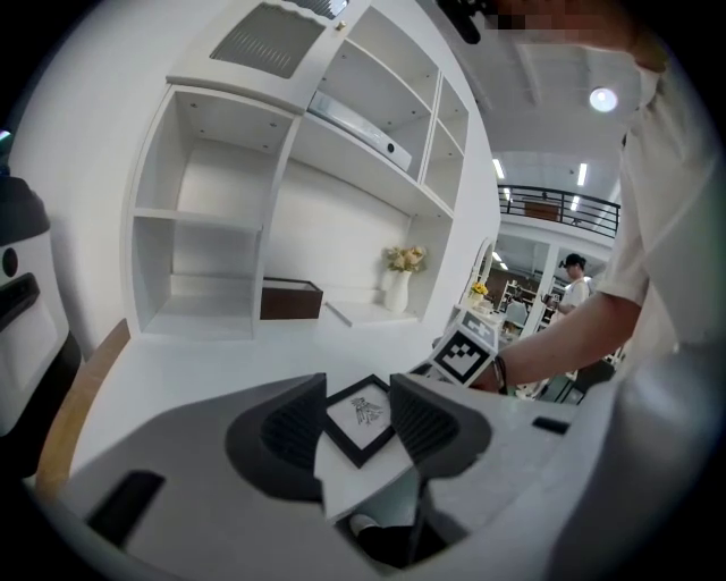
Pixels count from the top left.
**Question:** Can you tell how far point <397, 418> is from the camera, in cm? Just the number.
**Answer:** 9.9

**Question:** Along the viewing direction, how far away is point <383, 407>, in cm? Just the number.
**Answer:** 25.8

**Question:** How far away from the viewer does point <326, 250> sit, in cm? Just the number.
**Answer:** 64.8

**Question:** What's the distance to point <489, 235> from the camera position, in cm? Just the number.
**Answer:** 174.9

